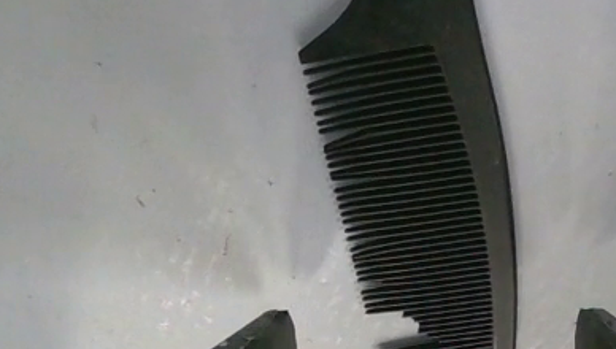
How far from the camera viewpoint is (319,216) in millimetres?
149

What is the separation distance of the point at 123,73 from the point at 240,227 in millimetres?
39

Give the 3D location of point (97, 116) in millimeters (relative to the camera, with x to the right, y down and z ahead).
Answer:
(-38, -10, 139)

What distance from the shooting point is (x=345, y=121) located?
13.6 cm

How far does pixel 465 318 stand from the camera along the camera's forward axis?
16.2 centimetres

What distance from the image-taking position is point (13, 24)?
0.131 meters

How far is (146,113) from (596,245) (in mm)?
99

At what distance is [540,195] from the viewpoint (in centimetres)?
14.2

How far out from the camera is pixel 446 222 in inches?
5.81

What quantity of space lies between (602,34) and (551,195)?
0.037m

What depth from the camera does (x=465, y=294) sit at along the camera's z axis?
0.517ft

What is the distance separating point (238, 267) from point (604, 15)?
0.093 meters

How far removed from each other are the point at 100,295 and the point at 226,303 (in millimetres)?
28

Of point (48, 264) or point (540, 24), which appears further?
point (48, 264)

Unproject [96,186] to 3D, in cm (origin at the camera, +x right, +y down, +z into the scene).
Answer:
(-4.1, 0.3, 14.8)

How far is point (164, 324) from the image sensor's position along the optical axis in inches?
6.62

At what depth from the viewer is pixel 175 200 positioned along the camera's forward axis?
149 millimetres

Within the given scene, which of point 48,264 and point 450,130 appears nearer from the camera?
point 450,130

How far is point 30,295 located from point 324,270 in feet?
0.216

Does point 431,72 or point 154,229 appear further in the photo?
point 154,229

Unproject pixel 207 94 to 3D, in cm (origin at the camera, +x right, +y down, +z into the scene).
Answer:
(-1.8, -1.5, 13.5)
